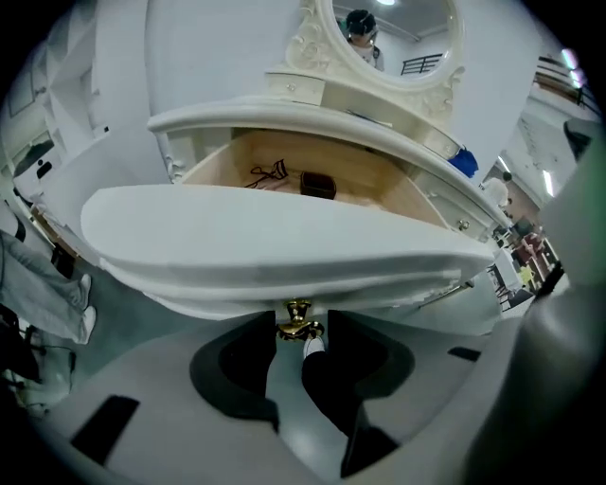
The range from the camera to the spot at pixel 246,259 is 6.6 centimetres.
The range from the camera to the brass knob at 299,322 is 8.2 centimetres.
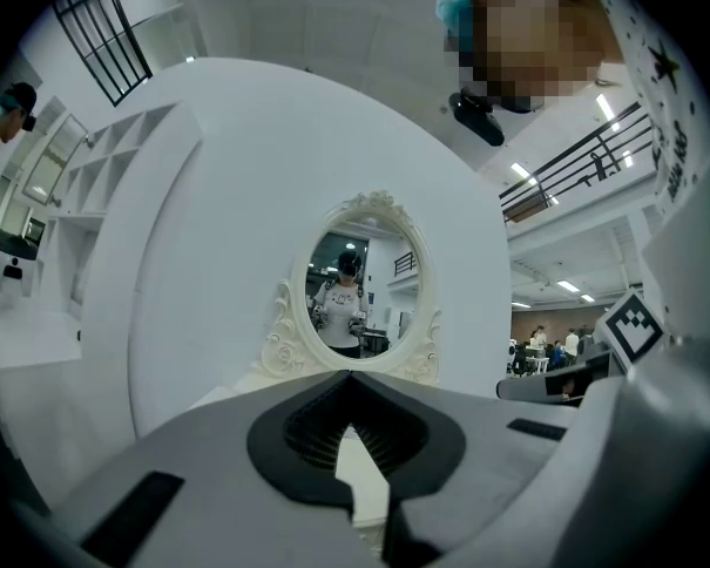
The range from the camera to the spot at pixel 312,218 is 65.6 centimetres.
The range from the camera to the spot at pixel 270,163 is 66.4 centimetres.
